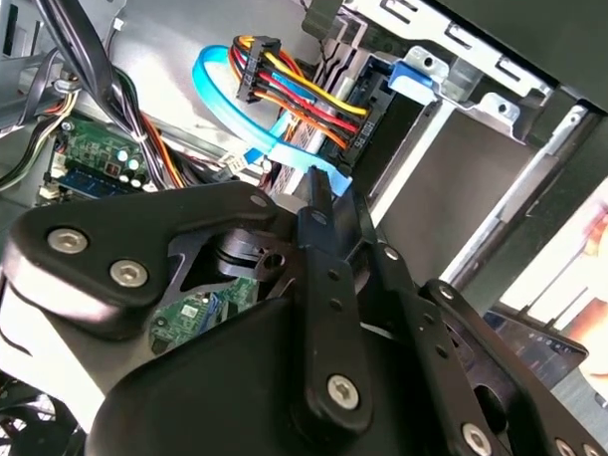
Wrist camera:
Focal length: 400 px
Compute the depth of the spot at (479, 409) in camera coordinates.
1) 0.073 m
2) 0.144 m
1)
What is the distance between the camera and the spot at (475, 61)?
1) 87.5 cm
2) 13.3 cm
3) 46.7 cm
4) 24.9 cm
2)
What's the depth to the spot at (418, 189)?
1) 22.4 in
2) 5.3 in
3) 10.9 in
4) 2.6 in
3)
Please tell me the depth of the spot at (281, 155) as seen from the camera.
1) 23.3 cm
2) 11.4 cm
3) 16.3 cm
3)
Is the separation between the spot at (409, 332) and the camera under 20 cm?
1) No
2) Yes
2)
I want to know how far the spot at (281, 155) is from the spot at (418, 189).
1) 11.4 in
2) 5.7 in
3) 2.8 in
2)
